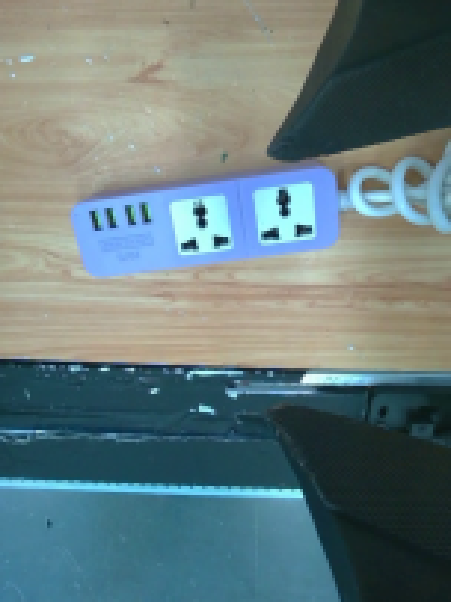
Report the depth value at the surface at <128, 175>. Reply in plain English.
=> Judging by eye, the surface at <128, 175> is 257 mm from the camera.
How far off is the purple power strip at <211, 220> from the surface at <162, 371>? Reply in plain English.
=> In the real scene, the surface at <162, 371> and the purple power strip at <211, 220> are separated by 137 mm, point to point.
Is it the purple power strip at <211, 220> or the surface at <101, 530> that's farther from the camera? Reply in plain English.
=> Of the pair the purple power strip at <211, 220> and the surface at <101, 530>, the one farther out is the surface at <101, 530>.
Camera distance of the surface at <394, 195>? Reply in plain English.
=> The surface at <394, 195> has a depth from the camera of 226 mm.
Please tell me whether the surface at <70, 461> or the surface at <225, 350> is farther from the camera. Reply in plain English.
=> Checking the surface at <70, 461> against the surface at <225, 350>, the farther from the camera turns out to be the surface at <70, 461>.
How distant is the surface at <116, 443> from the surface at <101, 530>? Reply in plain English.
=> In the real scene, the surface at <101, 530> and the surface at <116, 443> are separated by 109 mm, point to point.
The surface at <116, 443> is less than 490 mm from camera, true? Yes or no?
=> Yes.
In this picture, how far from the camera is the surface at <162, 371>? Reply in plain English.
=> Measured from the camera, the surface at <162, 371> is 320 mm away.
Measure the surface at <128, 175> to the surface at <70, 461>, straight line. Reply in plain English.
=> The distance of the surface at <128, 175> from the surface at <70, 461> is about 250 mm.
